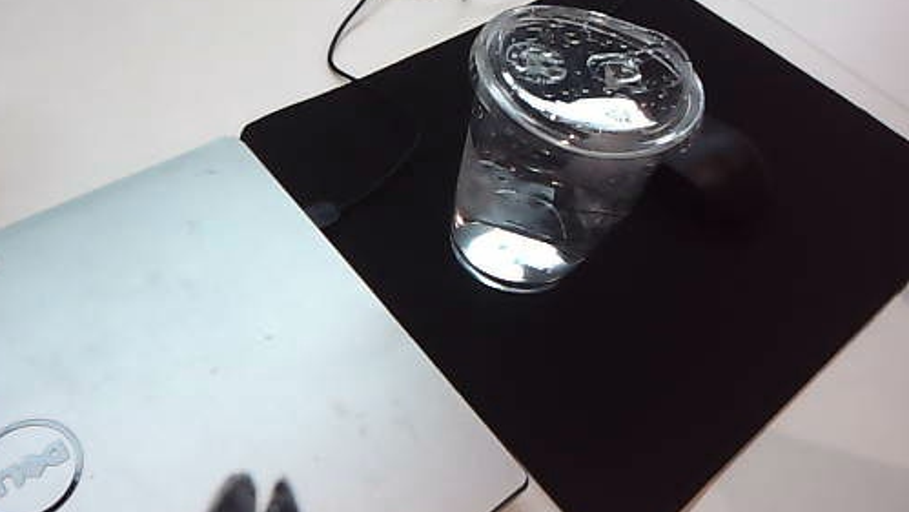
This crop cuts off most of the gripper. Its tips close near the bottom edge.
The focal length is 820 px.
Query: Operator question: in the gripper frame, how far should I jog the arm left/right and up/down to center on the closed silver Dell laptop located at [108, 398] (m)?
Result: It's 0.088 m left and 0.164 m down.
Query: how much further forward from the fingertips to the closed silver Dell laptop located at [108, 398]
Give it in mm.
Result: Roughly 188 mm ahead of the tips.
